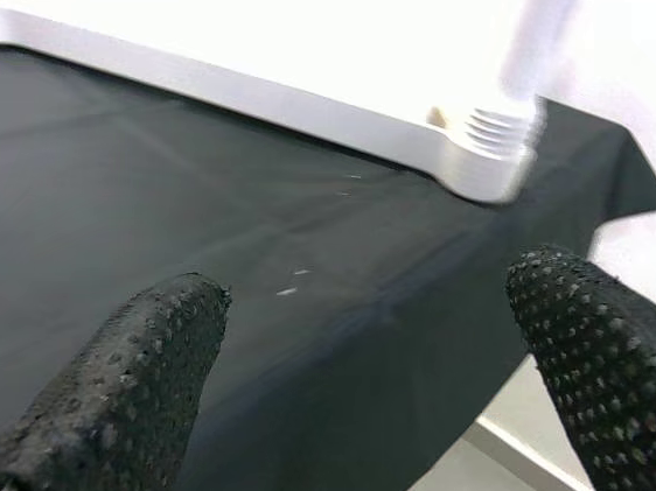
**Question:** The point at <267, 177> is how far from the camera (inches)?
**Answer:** 12.3 in

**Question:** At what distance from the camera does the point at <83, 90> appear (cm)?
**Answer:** 37.7 cm

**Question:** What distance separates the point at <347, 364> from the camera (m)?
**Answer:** 0.222 m

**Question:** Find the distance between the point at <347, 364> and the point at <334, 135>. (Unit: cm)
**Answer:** 19.7 cm

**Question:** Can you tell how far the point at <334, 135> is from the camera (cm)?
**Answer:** 36.3 cm

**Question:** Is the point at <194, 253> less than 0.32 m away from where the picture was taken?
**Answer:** yes

